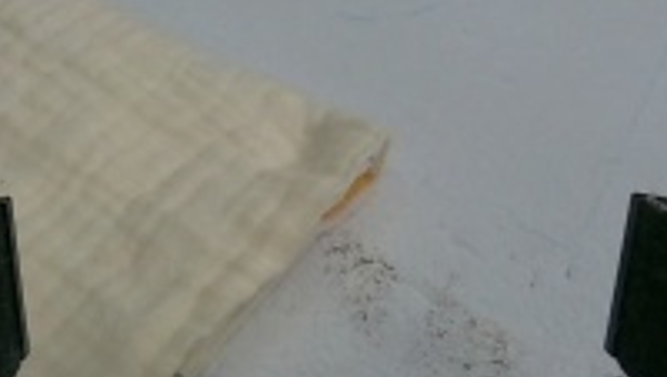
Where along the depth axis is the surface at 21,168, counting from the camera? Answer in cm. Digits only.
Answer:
17.8
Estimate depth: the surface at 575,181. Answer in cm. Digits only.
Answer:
20.7
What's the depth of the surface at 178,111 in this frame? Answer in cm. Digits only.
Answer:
20.1
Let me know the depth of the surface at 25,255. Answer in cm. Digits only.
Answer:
16.1
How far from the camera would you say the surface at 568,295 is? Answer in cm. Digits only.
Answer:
17.9
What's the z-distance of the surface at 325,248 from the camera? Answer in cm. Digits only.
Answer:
17.7
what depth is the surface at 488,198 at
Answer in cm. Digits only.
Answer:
19.7
